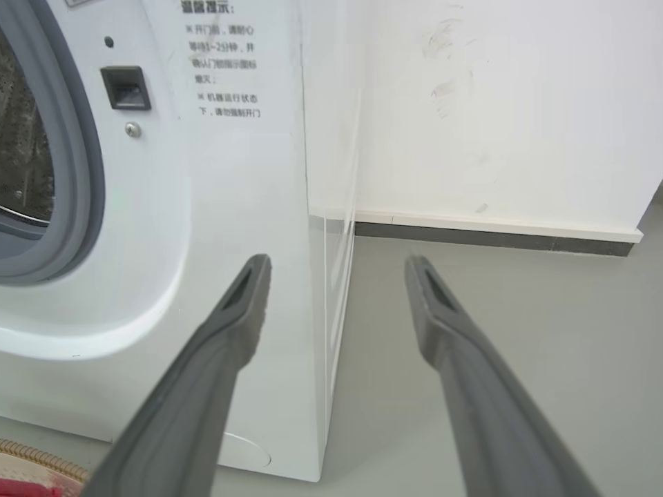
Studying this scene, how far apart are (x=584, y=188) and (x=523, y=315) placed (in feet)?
1.068

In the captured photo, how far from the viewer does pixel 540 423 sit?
6.1 cm

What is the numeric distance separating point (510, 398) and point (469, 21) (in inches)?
28.98

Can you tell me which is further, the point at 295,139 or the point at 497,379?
the point at 295,139

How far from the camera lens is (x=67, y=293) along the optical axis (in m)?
0.297

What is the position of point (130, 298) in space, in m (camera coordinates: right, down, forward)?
(-0.168, 0.042, 0.283)

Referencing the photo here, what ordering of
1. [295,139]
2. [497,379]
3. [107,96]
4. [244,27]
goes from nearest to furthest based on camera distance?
[497,379] < [244,27] < [295,139] < [107,96]

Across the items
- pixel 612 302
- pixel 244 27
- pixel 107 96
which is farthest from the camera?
pixel 612 302

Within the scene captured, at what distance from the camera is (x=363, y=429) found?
0.507 metres

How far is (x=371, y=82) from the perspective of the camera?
0.687 metres

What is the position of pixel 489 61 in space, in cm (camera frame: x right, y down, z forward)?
(30.1, -35.9, 63.9)

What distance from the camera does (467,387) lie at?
0.232 feet

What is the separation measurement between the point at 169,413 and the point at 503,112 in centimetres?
79.4

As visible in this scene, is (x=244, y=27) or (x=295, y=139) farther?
(x=295, y=139)

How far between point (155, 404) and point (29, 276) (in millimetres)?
320

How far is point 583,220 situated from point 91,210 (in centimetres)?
93.7

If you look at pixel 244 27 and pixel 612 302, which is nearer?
pixel 244 27

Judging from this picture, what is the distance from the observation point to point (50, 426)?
0.461 metres

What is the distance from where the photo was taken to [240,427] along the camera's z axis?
35.7cm

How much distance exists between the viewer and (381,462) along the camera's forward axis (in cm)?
46.9

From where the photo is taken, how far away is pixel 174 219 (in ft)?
0.722

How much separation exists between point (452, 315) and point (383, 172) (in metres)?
0.752

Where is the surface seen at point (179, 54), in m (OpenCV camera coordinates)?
(-0.067, -0.085, 0.146)
